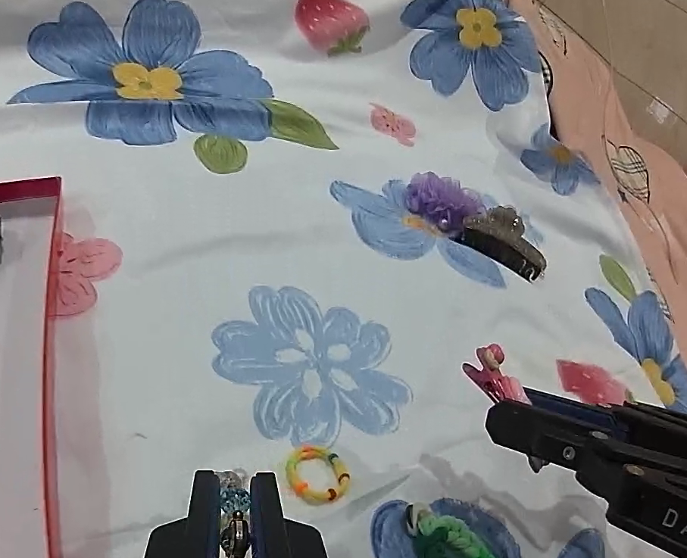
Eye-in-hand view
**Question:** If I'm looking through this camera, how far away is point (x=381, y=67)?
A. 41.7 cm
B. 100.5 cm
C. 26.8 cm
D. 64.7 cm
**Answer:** D

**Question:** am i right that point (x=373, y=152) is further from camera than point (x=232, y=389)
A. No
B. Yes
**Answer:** B

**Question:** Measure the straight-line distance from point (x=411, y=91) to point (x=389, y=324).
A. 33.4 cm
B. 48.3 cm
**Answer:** B

